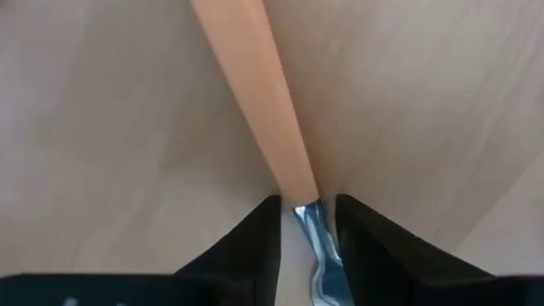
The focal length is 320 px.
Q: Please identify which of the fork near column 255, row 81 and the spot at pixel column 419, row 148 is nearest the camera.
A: fork near column 255, row 81
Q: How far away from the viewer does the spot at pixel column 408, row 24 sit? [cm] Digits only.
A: 9.4
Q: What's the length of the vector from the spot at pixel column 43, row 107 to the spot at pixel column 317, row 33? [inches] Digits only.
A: 3.8
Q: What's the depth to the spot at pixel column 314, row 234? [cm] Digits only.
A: 10.6
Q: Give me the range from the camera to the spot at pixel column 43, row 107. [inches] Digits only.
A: 4.4
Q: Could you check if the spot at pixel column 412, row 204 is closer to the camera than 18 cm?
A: yes
